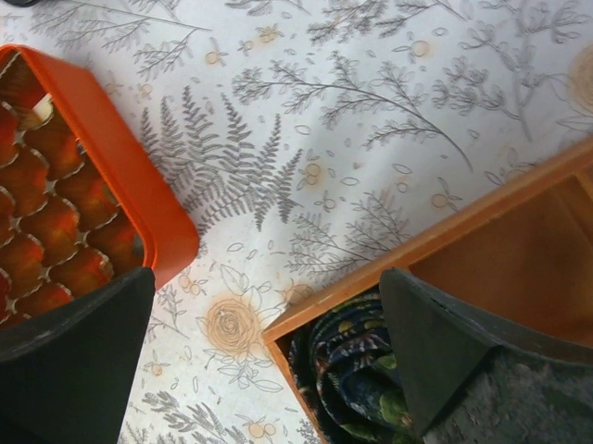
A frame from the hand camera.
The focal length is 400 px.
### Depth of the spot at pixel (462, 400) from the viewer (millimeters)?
Approx. 89 mm

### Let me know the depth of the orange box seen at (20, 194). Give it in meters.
Approx. 0.286 m

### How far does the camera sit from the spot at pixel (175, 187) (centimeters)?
Approx. 29.0 cm

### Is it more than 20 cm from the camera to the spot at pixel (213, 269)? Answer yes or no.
Yes

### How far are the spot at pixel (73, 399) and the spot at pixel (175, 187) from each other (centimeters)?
Approx. 21.8 cm

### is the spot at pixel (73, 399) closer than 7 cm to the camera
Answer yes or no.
No

